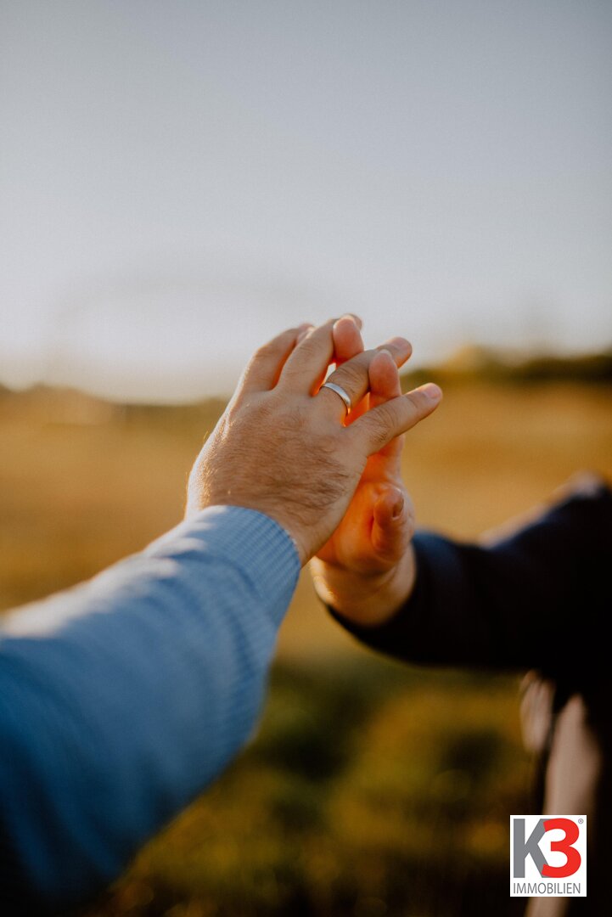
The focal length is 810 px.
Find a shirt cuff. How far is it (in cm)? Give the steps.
Position in the image: (241, 548)
Endpoints: (179, 525), (298, 574)
Size in the image = sqrt((298 - 179)^2 + (574 - 525)^2) = 129 px
Physical size: about 8.5 cm
Depth = focal length * physical size / size in the image = 810 * 8.5 / 129 = 53.4 cm
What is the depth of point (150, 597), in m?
0.475
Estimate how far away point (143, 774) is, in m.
0.434
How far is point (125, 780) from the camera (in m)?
0.428
